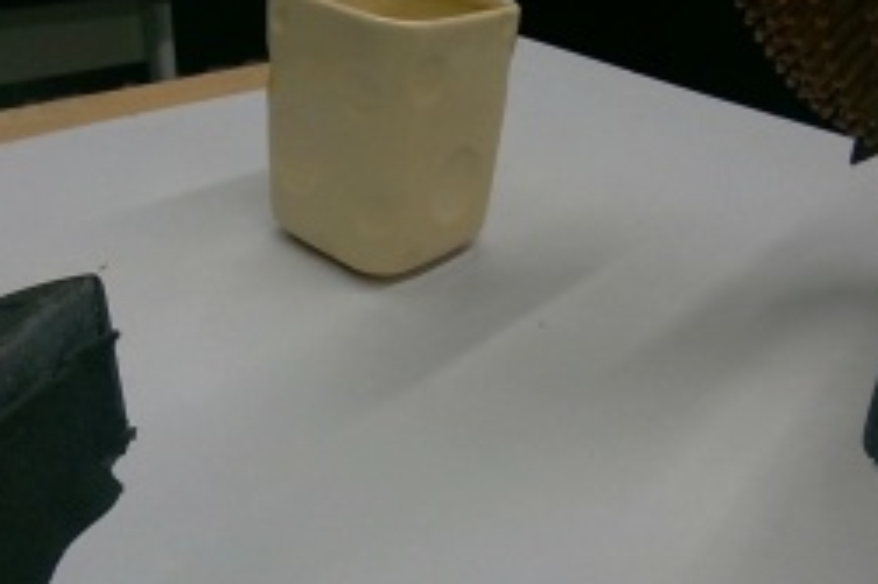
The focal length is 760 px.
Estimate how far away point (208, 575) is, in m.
0.202
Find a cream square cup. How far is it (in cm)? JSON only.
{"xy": [393, 43], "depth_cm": 26.9}
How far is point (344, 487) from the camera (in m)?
0.233
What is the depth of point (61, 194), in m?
0.369
